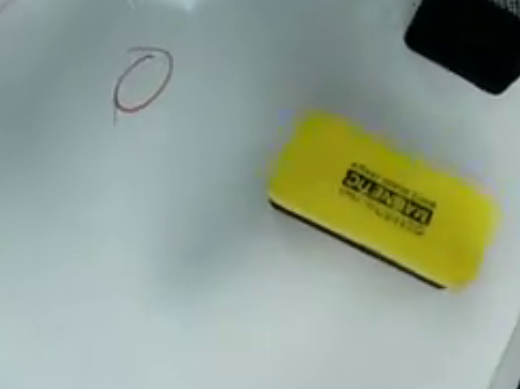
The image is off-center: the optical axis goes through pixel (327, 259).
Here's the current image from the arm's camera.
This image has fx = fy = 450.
Q: Provide the 3D position vector of the yellow eraser in the camera's frame, axes x right, y down, z forward, in centimetres.
A: 2.5, -2.8, 21.0
